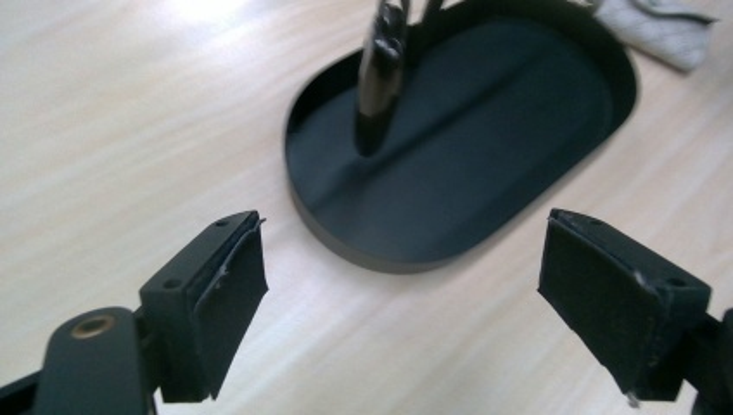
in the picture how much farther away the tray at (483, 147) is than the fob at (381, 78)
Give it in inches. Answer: 4.4
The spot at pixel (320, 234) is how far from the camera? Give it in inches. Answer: 8.7
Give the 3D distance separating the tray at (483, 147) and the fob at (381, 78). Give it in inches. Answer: 5.5
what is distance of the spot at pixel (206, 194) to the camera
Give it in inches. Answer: 9.2
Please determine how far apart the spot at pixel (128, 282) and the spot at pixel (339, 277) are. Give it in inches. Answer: 4.6
